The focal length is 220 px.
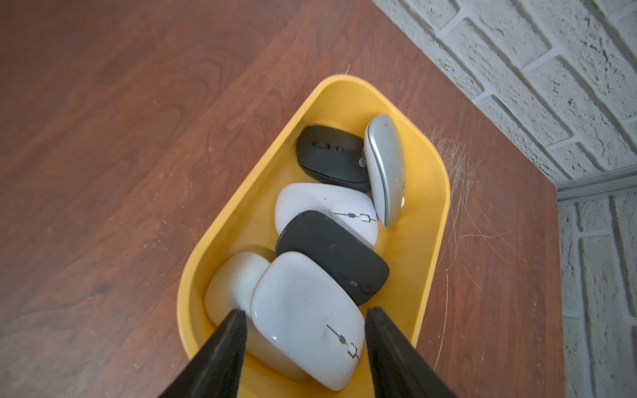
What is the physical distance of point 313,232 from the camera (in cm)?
18.5

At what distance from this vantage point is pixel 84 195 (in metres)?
0.16

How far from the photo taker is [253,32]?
25.8 centimetres

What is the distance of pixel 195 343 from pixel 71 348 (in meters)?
0.10

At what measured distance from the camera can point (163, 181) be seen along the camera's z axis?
0.18 metres

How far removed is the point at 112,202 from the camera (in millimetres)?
167

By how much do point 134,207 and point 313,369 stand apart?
16.9cm

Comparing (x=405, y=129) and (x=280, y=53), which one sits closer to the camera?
(x=405, y=129)

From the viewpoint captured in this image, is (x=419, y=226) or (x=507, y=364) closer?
(x=419, y=226)

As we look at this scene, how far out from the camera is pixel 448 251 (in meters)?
0.30

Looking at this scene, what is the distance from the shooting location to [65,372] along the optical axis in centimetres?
13.7

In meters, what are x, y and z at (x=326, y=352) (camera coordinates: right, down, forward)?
(0.013, 0.097, 0.149)

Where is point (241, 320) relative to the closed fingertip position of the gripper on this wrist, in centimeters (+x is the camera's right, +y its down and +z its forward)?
(-2.6, -0.5, -0.8)

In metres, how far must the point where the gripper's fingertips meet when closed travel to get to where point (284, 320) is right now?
0.06

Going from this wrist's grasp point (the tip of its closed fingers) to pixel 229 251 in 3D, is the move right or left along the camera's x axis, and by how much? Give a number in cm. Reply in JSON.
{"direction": "left", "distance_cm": 6.6}

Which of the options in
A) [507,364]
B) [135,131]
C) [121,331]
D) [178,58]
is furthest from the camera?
[507,364]

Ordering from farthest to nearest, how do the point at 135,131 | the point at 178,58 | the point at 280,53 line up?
the point at 280,53 > the point at 178,58 > the point at 135,131

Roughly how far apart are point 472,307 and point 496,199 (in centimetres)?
19.0

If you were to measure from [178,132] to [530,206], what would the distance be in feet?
1.93

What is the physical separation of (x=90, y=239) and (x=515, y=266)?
531mm

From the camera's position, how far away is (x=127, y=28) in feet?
0.66

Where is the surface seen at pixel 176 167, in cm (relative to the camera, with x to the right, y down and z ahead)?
(-11.1, -2.2, 19.0)

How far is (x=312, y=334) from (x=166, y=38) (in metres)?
0.27

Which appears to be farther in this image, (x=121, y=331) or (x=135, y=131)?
(x=135, y=131)

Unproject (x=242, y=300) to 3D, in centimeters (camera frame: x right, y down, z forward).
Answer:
(-4.9, 7.4, 16.9)

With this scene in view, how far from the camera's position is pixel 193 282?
12.5cm

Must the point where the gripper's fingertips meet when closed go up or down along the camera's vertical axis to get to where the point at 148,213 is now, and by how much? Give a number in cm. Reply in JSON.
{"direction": "up", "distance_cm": 3.8}
